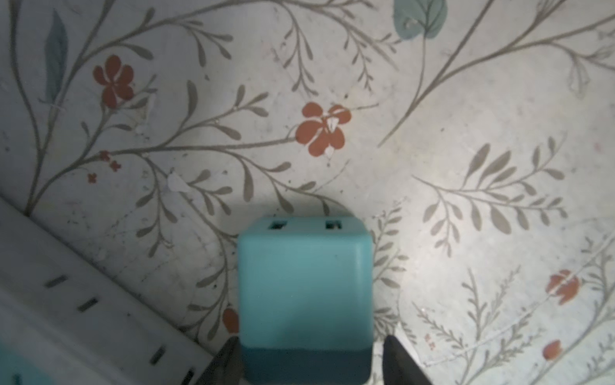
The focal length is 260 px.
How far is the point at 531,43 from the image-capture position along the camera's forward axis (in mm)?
85

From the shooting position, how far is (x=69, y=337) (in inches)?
3.17

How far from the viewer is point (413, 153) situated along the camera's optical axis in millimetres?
92

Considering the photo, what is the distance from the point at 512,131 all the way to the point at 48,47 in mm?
164

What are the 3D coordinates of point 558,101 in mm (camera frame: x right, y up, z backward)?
(83, 28, -87)

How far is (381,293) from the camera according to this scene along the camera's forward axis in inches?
3.95

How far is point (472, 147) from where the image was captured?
0.091 metres

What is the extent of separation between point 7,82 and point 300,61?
107mm

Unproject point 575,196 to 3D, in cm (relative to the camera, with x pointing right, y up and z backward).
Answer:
(9.4, -0.1, -9.1)

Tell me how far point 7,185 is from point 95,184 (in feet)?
0.118

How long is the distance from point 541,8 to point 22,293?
0.600ft

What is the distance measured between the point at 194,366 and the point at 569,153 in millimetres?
152

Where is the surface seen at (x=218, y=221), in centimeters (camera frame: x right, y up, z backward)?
(-3.4, -1.1, -10.1)

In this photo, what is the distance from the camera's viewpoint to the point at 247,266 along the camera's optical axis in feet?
0.251

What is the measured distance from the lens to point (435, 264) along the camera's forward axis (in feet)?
0.320

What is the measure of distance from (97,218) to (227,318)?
0.063 m

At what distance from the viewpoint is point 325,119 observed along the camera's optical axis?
0.093 metres

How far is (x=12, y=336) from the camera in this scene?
7.8 cm
